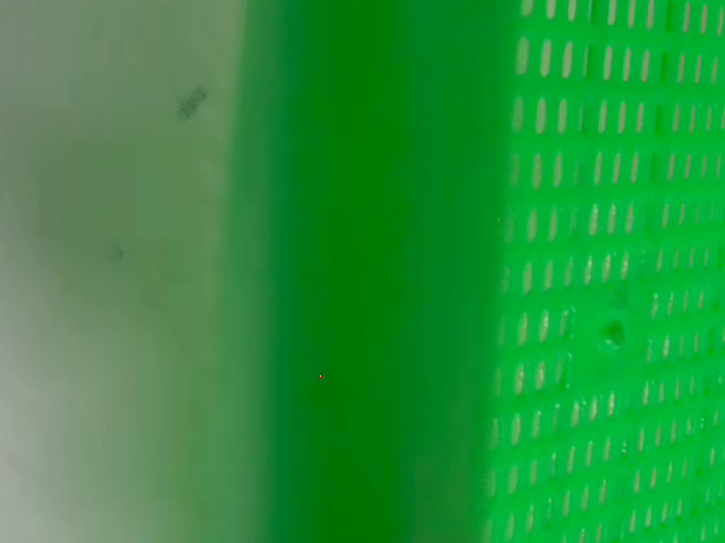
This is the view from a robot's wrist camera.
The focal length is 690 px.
Work out whether the surface at (713, 199) or the surface at (25, 57) is the more distant one.
the surface at (713, 199)

How far does the camera sit from the surface at (45, 525)?
153 mm

The surface at (25, 57) and the surface at (575, 136): distance?
125 mm

I'd like the distance from the camera to the surface at (694, 77).
184 mm

